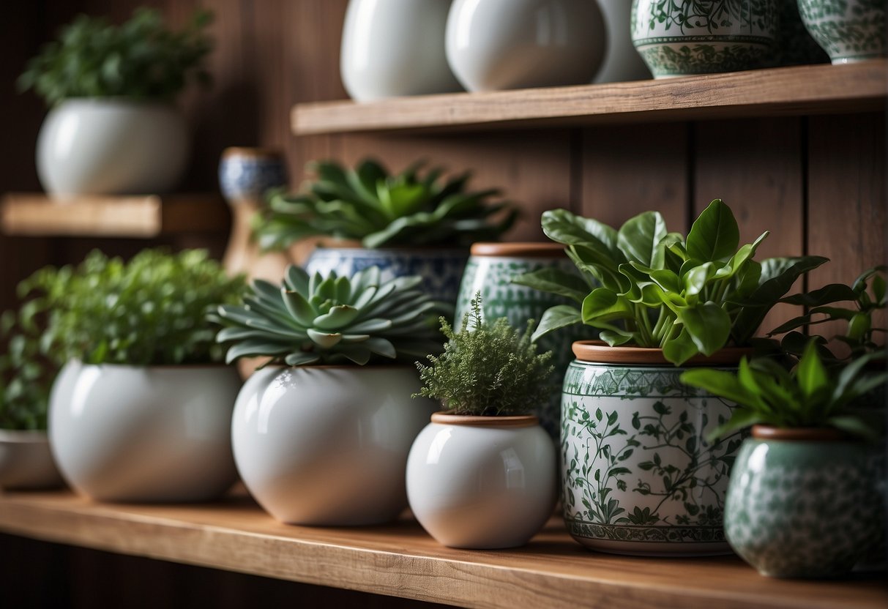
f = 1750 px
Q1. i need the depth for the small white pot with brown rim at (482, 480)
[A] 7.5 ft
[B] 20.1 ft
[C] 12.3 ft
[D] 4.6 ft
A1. [D]

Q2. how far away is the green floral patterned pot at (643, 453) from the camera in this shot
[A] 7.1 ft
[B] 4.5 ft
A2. [B]

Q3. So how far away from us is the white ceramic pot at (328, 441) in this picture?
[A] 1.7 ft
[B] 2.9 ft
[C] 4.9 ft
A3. [C]

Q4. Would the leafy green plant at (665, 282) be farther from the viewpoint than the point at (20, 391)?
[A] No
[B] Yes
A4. [A]

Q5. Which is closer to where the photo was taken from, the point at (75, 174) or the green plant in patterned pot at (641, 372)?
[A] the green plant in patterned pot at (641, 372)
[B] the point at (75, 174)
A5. [A]

